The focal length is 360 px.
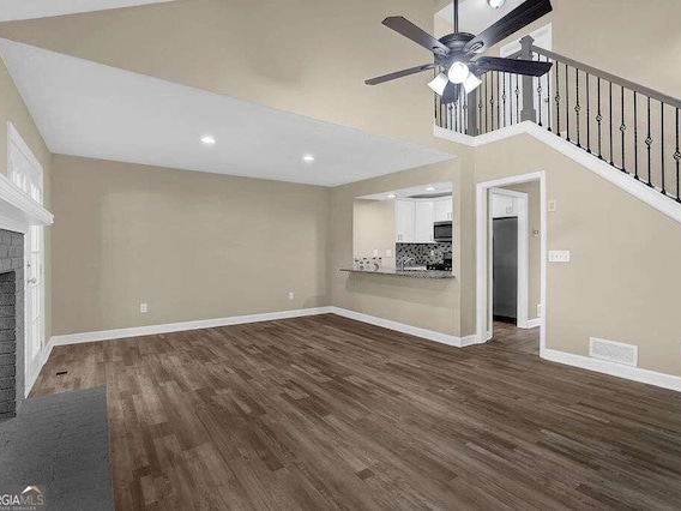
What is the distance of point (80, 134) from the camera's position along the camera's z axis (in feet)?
13.1

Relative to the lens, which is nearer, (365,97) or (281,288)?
(365,97)

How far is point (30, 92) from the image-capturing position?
9.82ft

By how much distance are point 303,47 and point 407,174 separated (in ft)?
8.32

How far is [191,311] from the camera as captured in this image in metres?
5.69

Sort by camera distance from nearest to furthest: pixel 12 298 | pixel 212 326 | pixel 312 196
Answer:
pixel 12 298 < pixel 212 326 < pixel 312 196

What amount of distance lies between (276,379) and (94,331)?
3117 millimetres

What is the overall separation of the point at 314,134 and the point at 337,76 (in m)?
0.63

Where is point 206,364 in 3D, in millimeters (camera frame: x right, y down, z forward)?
(-1477, 1204, 4030)

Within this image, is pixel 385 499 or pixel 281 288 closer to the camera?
pixel 385 499

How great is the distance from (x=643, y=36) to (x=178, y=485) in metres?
6.73

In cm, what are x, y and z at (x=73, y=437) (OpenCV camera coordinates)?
(-181, 123, 250)

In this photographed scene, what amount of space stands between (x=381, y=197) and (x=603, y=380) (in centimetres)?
434

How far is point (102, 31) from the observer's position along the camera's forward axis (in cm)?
259

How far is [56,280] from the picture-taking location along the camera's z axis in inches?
188

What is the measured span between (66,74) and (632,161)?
6.14 meters

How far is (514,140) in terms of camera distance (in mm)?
4392

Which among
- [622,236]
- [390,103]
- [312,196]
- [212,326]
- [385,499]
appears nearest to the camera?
[385,499]

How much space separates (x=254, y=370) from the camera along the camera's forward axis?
12.5 ft

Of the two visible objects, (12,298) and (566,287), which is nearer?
(12,298)

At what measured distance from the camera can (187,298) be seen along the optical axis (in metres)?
5.66

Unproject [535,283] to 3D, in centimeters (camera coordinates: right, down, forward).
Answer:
(317, 46, 571)

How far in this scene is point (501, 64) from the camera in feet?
8.67
